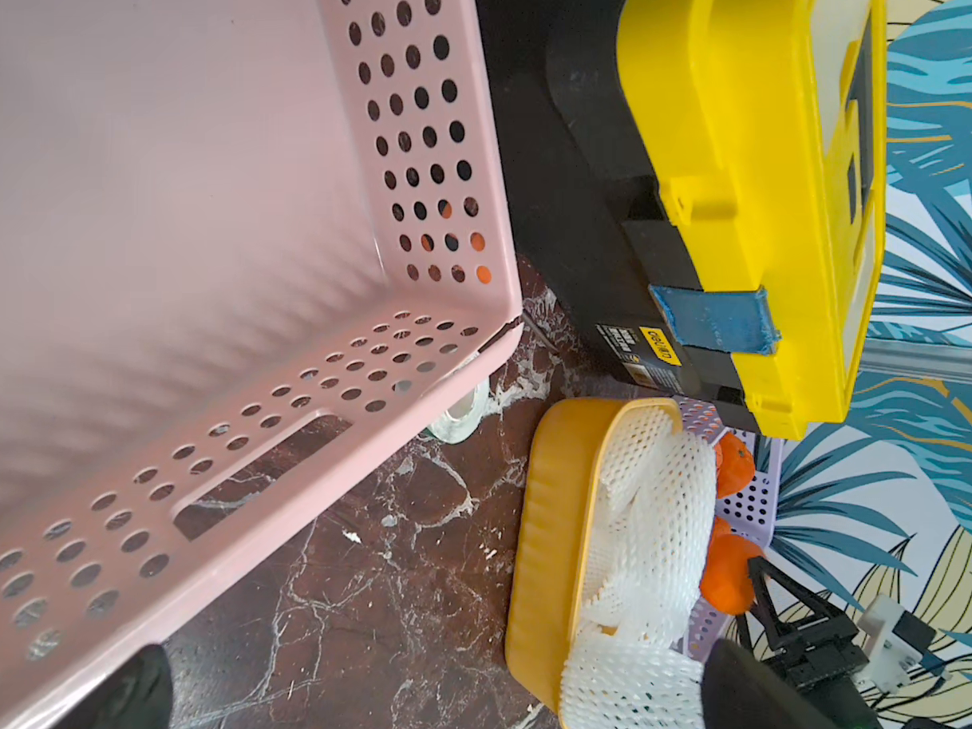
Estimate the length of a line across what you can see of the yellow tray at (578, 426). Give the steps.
Real size ≈ 21.4 cm
Edges: (507, 663), (621, 400)
Apparent size = √((621 - 507)² + (663 - 400)²) = 287 px
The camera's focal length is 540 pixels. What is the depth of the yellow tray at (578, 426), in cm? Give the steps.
Depth = focal length · real size / apparent size = 540 · 21.4 / 287 = 40.3 cm
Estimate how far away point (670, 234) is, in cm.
25.3
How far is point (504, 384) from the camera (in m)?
0.39
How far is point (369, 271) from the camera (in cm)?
28.0
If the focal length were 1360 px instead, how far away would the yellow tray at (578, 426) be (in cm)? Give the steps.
Depth = focal length · real size / apparent size = 1360 · 21.4 / 287 = 101.4 cm
